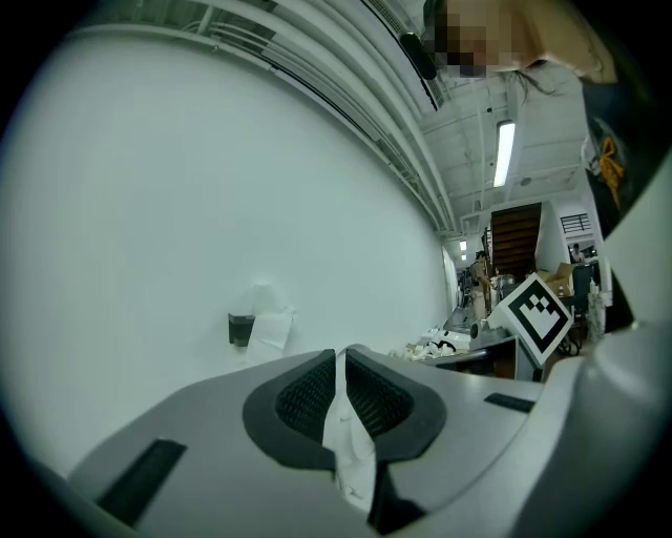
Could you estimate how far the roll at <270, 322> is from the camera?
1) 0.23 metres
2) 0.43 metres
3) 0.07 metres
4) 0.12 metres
2

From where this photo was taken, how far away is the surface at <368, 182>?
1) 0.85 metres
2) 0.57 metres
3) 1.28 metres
3

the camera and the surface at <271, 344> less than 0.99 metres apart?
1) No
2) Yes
2

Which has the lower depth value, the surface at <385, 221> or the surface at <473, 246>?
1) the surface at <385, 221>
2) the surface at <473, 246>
1

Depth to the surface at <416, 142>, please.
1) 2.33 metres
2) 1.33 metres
2

